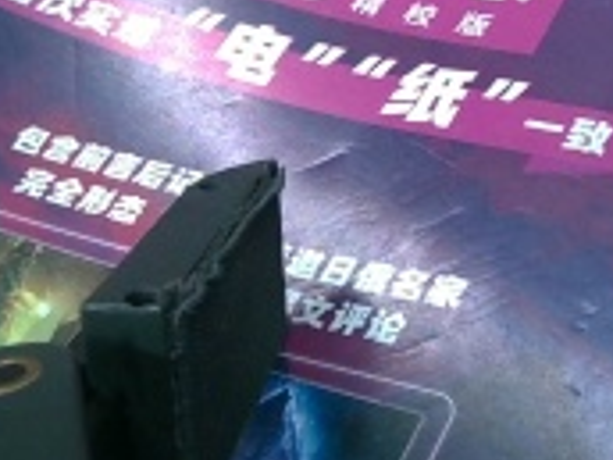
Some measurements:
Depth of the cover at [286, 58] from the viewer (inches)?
5.2 inches
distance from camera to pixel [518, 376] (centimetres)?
9.6 centimetres
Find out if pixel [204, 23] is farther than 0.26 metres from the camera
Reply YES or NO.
NO
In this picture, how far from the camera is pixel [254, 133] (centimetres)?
12.5 centimetres
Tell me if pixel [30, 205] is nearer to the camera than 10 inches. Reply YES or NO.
YES
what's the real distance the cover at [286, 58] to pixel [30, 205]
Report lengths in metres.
0.046 metres
